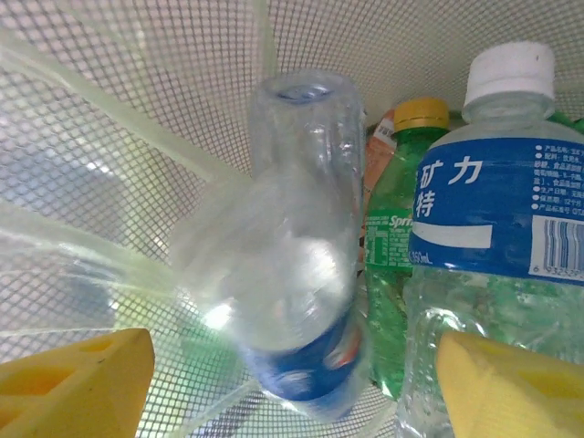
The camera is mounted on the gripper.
the surface at (283, 373) / the surface at (454, 248) distance (millimeters) = 73
range offset the surface at (305, 47) behind the surface at (109, 349) (millimeters) = 71
distance from camera to the surface at (540, 200) (millimeters) = 112
